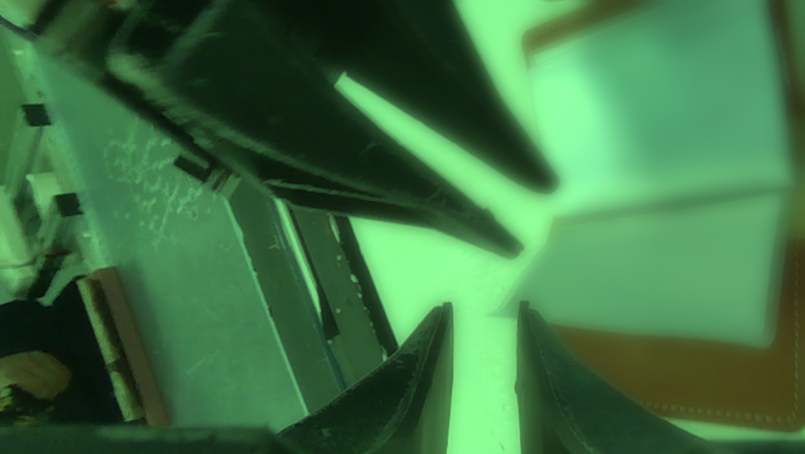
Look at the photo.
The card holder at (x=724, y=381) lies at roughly 17.7 cm from the camera.
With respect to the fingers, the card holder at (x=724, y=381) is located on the right.
